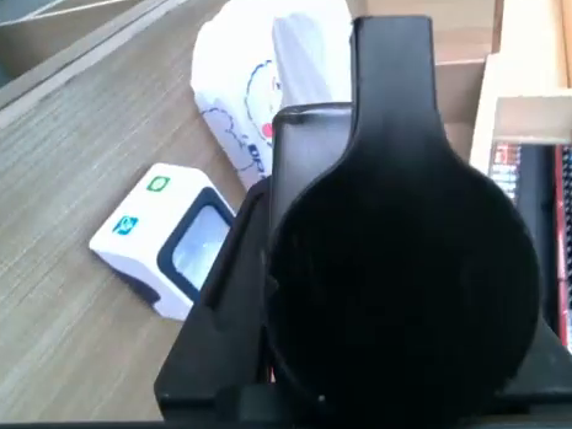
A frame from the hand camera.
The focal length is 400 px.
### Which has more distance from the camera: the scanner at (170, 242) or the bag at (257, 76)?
the bag

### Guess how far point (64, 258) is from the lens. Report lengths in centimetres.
28.8 cm

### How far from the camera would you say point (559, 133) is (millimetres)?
838 mm

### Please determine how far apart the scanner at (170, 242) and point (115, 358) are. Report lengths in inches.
4.7 in

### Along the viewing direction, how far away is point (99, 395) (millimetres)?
326 mm

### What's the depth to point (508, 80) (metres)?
0.848 m

